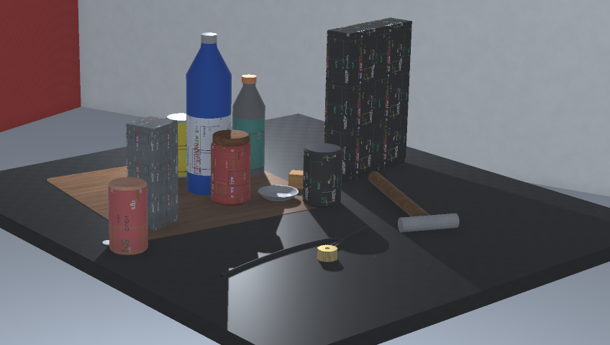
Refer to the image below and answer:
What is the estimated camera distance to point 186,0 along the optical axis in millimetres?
6527

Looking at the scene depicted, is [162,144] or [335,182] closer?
[162,144]

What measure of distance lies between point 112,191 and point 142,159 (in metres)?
0.139

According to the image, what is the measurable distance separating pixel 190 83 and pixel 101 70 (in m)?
4.477

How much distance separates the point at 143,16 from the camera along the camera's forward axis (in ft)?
21.918

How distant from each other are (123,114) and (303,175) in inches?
176.52

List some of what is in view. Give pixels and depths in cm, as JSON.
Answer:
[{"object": "hammer", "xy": [412, 209], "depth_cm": 244.6}, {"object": "bowl", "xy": [278, 192], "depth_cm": 257.7}]

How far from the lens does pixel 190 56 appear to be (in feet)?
21.643

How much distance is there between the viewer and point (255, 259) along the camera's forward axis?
221.5cm

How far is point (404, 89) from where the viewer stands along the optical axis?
9.067 ft

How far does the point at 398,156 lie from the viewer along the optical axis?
279.8 centimetres

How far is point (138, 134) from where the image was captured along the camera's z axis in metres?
2.326

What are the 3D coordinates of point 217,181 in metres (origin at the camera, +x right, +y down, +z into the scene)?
(-0.166, 0.017, 2.494)

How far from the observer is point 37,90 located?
21.935 feet

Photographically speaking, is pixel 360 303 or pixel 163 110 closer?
pixel 360 303

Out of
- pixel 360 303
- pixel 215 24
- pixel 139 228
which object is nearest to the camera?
pixel 360 303

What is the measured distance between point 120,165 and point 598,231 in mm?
993

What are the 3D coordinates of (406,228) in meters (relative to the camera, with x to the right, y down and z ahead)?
(0.183, 0.101, 2.373)
